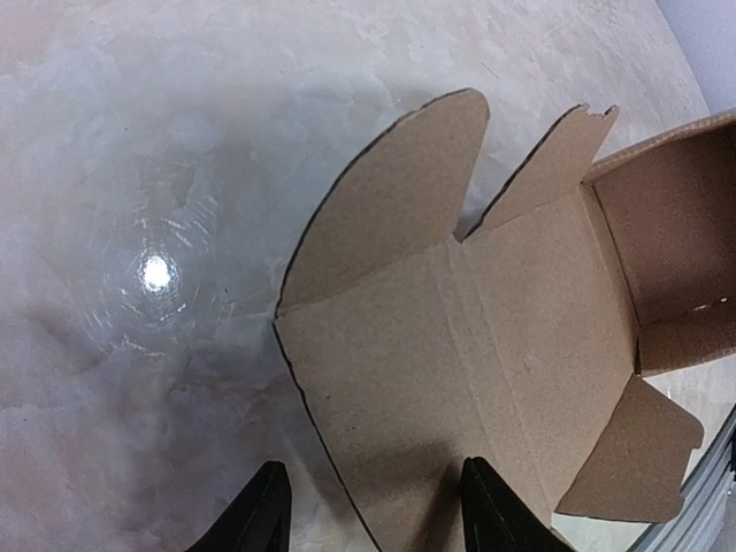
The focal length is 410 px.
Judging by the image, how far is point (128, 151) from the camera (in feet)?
0.377

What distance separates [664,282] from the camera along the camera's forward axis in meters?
0.186

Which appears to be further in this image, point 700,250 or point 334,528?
point 700,250

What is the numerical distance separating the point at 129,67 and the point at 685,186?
25.5cm

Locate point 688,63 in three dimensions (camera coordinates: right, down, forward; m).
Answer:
(0.523, -0.349, 0.455)

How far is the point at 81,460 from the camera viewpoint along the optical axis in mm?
94

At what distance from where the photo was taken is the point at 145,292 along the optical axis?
11.2 cm

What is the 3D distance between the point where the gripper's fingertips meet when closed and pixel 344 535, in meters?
0.053

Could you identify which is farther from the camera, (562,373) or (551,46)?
(551,46)

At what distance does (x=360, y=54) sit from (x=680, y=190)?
172 millimetres

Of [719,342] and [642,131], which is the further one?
[642,131]

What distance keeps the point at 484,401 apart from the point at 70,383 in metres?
0.129

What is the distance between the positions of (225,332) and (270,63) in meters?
0.103

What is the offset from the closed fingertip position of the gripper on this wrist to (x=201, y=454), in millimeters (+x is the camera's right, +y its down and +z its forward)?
(-53, 5, 17)

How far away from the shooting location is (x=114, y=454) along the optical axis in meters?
0.099

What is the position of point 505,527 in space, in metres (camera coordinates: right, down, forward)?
(0.025, 0.046, 0.062)

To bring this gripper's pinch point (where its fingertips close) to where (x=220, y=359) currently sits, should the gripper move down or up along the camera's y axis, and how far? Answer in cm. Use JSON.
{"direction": "up", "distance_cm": 2.5}

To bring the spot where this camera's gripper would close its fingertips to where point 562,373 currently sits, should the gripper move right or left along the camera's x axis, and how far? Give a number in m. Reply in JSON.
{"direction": "right", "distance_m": 0.075}

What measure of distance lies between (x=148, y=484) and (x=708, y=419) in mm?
434

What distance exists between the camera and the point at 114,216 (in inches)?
4.36

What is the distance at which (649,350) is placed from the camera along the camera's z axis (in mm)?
184

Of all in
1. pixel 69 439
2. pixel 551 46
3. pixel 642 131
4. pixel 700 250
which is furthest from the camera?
pixel 642 131

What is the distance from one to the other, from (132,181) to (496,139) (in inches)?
6.38

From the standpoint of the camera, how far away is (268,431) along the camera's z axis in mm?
121

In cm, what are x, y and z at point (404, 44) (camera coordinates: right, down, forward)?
(1.7, -11.2, 17.3)

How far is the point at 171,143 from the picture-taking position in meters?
0.122

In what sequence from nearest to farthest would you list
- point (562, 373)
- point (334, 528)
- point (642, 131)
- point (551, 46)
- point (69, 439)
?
point (69, 439) < point (334, 528) < point (562, 373) < point (551, 46) < point (642, 131)
